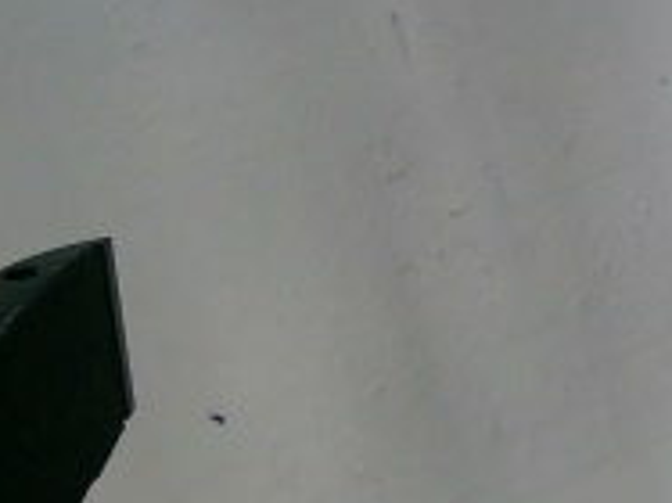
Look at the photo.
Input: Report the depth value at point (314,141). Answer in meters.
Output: 0.223 m
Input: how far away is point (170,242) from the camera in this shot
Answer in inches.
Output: 8.8 in
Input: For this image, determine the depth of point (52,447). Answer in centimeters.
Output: 8.3 cm
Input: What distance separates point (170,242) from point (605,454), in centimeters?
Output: 14.6 cm
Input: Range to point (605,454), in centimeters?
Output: 23.9 cm
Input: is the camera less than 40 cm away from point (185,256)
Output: yep
